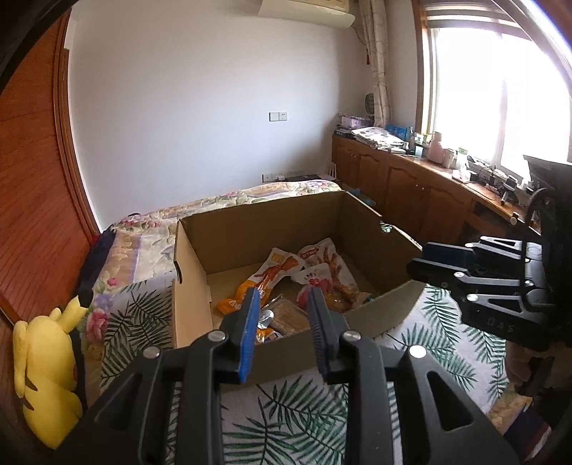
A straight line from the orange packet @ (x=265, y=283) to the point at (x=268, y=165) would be 6.1 feet long.
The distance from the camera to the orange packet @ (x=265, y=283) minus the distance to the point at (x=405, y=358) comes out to 1.0 feet.
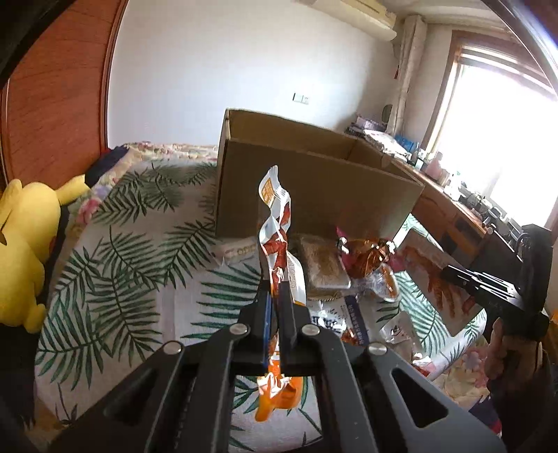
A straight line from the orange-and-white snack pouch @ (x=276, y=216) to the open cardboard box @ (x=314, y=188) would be 0.4 feet long.
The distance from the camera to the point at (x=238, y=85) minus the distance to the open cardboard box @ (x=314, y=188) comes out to 4.4 feet.
